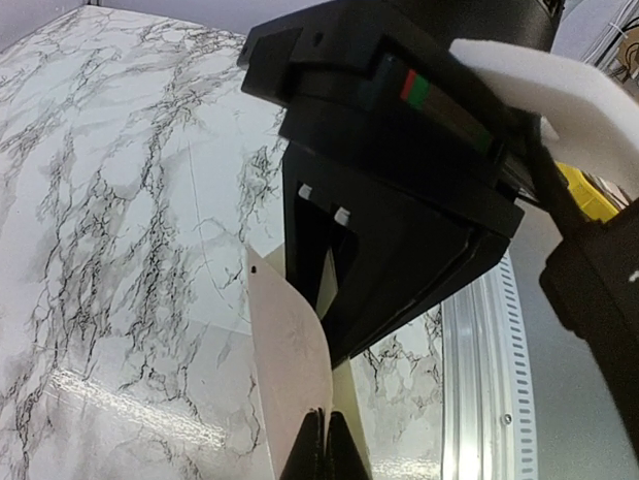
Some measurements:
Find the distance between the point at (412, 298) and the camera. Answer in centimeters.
8.9cm
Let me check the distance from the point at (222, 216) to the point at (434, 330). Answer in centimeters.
22.3cm
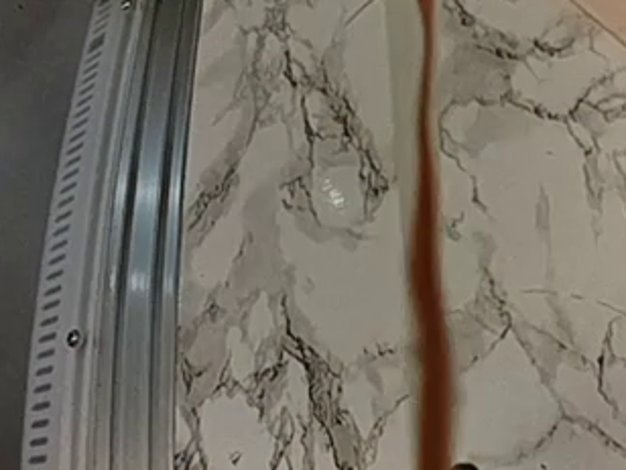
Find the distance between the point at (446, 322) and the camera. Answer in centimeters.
26.7cm
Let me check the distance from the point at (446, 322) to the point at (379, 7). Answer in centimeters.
18.4cm
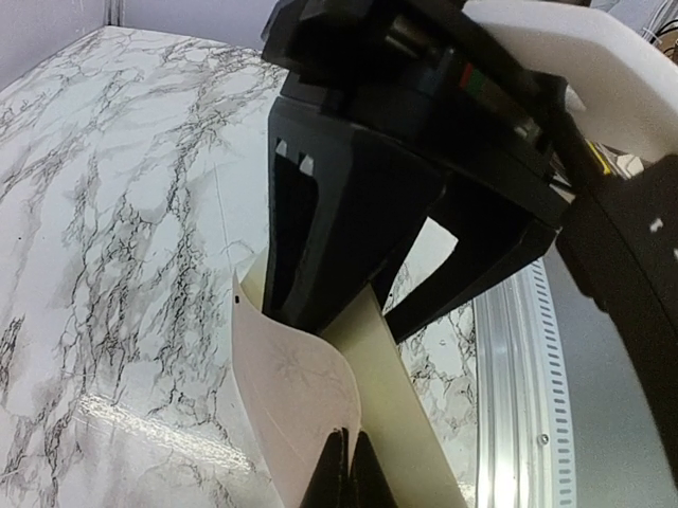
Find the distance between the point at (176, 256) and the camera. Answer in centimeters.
27.7cm
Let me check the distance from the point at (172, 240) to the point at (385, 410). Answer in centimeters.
25.4cm
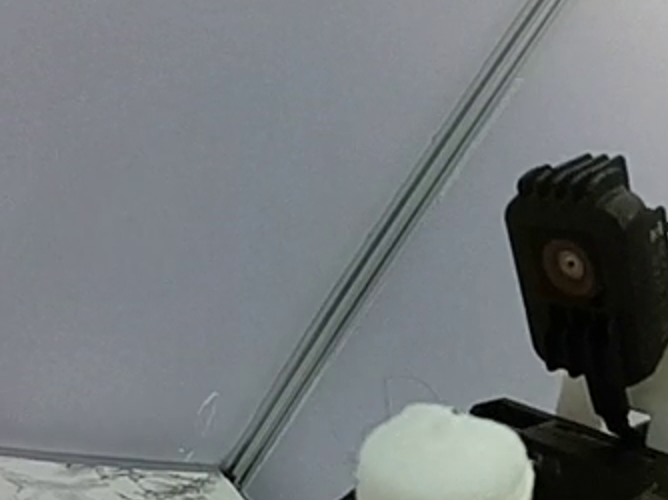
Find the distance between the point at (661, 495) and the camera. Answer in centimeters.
14.1cm
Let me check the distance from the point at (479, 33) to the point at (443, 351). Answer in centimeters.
39.2cm
